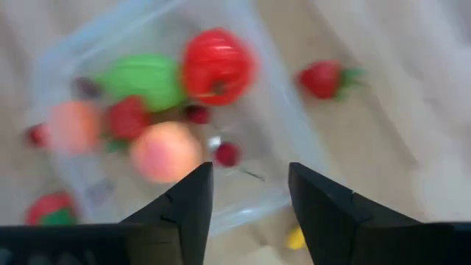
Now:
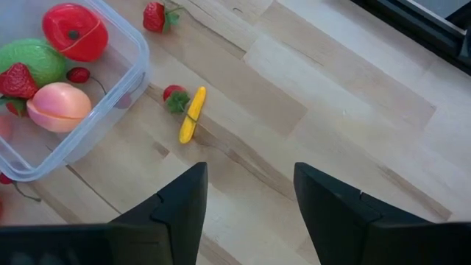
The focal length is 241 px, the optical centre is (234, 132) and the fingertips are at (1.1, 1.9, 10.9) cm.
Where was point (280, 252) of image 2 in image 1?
out of view
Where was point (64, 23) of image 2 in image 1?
[208, 67]
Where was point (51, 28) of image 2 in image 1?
[192, 70]
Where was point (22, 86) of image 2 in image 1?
[133, 128]
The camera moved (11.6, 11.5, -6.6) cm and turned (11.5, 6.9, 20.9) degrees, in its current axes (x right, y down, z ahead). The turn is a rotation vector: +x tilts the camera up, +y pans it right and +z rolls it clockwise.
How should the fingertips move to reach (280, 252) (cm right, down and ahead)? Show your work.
Match in image 1: out of view, so can't triangulate
Depth ~ 25.0 cm
Right of the camera ~ 4.8 cm
Down from the camera ~ 12.6 cm
Offset = (right, down, depth) - fingertips = (4.8, 12.6, 25.0) - (1.1, 1.9, 10.9) = (3.7, 10.7, 14.1) cm
Would closing now pinch that exact spot? no
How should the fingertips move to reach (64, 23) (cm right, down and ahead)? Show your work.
Match in image 1: (208, 67)
Lens distortion: small
With the camera's turn undone = (208, 67) rotated by (-11.5, -6.9, -20.9) degrees = (167, 134)
Disparity in y = 134 - 23 = 111 px
Pixels from centre = 134 - 132 = 2 px
Depth = (focal length * move down - pixels from centre * move ahead) / disparity = (241 * 11.5 - 2 * (-6.6)) / 111 = (2771.5 - (-13.2)) / 111 = 2784.7 / 111 = 25.1 cm
Right of the camera ~ -18.1 cm
Down from the camera ~ -11.5 cm
Offset = (right, down, depth) - fingertips = (-18.1, -11.5, 25.1) - (1.1, 1.9, 10.9) = (-19.2, -13.4, 14.2) cm
Would closing now pinch that exact spot? no
